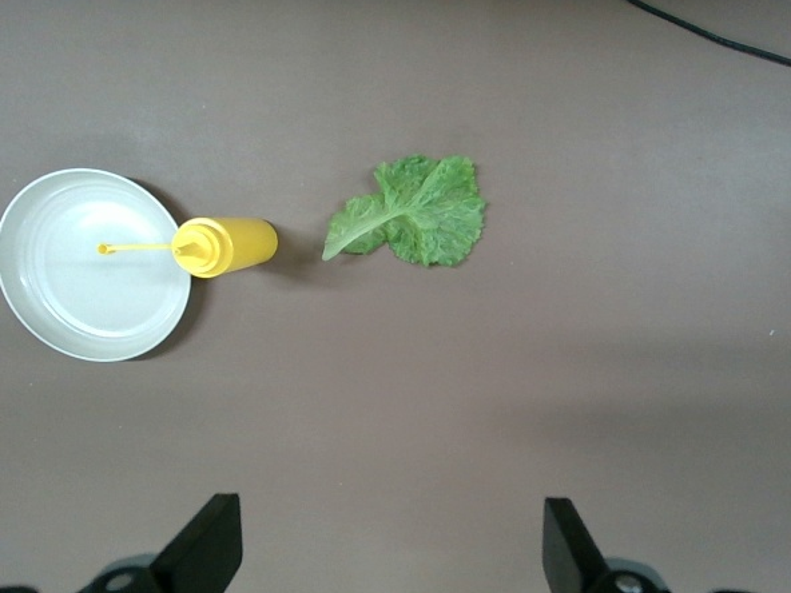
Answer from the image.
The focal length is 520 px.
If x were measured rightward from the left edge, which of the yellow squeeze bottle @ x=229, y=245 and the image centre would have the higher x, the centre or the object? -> the centre
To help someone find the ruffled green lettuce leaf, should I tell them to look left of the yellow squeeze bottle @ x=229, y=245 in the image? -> no
